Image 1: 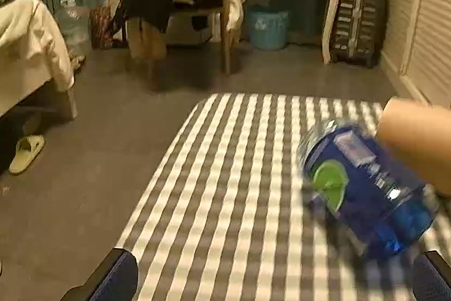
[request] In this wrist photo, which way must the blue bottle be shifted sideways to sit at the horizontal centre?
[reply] left
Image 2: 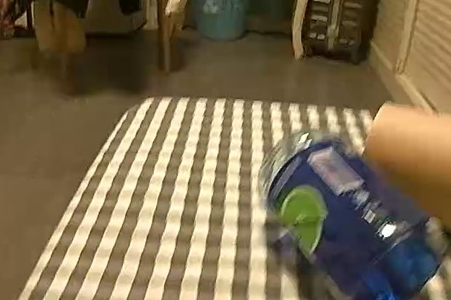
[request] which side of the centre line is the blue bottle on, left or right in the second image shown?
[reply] right
